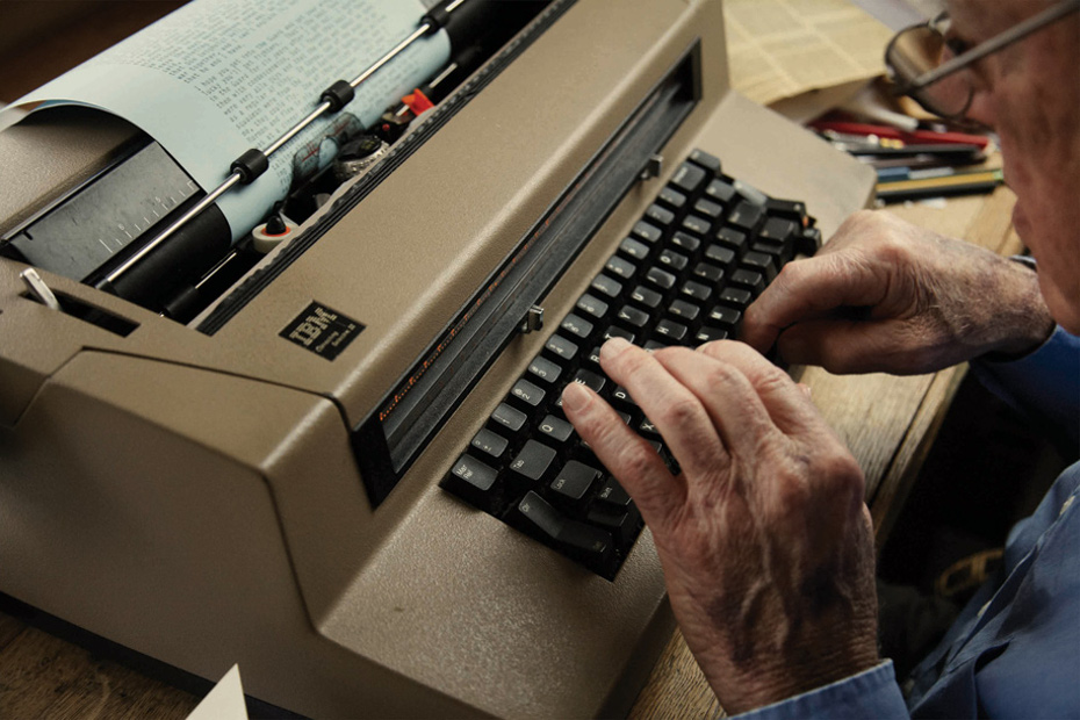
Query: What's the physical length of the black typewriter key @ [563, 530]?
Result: 1.9 inches
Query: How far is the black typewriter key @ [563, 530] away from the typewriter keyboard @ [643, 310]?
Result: 6.3 inches
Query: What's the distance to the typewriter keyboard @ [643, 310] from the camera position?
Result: 31.1 inches
